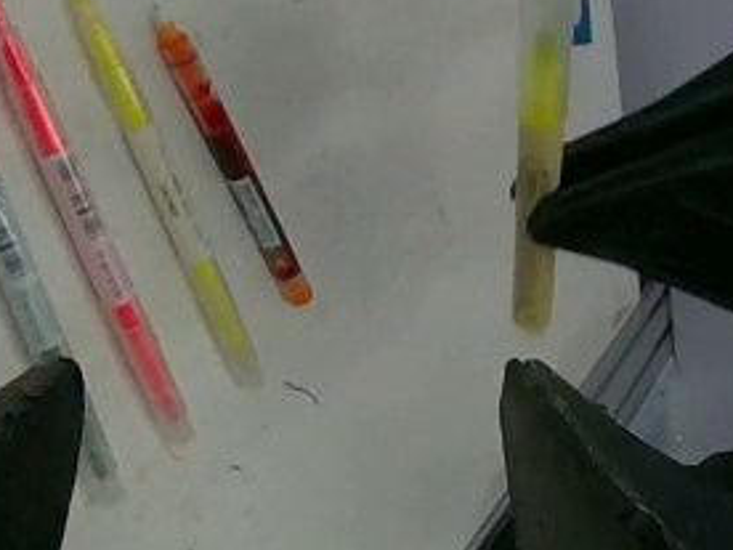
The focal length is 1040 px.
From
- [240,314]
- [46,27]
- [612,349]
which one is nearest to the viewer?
[46,27]

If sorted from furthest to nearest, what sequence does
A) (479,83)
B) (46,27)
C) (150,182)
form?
(479,83), (150,182), (46,27)

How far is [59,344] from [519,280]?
0.120m

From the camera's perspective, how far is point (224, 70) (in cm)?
34.0

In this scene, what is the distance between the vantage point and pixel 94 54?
0.284 meters

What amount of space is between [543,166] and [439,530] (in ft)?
0.926

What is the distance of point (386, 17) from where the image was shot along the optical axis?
43.3 cm

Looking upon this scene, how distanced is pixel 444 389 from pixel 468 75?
0.504 ft

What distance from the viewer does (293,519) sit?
15.08 inches

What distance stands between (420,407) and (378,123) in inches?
5.09

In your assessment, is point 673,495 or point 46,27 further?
point 46,27

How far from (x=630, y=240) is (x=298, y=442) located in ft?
0.553

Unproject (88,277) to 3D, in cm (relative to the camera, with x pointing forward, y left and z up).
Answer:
(28.8, 7.7, 0.0)

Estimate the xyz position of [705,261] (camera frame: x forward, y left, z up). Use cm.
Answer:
(26.6, -8.7, 0.4)

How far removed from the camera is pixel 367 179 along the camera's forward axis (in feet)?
1.387

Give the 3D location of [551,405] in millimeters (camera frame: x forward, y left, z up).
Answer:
(123, -22, -15)

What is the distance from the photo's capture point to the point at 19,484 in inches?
4.62

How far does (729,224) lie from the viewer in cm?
25.8

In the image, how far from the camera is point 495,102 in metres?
0.537

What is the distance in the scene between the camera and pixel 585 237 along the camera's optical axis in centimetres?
25.7

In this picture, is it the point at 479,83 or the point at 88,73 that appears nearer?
the point at 88,73

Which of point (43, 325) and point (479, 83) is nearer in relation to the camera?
point (43, 325)

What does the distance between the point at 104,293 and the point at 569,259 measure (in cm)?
40.7
